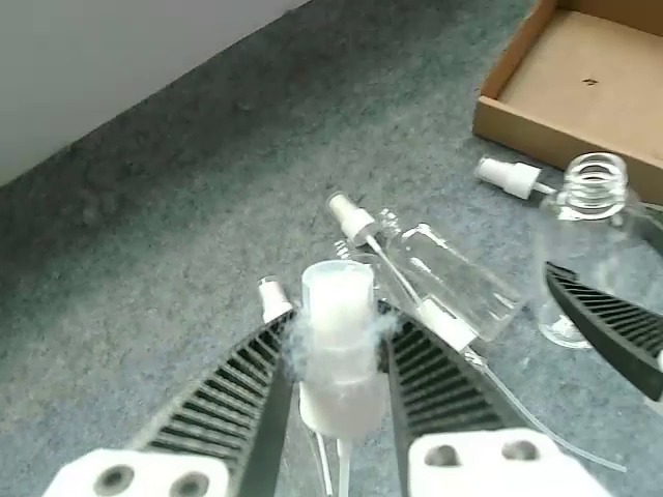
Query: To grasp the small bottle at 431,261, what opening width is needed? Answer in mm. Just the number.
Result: 41
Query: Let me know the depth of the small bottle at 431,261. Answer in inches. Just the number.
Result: 13.1
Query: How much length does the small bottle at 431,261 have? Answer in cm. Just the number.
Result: 11.5
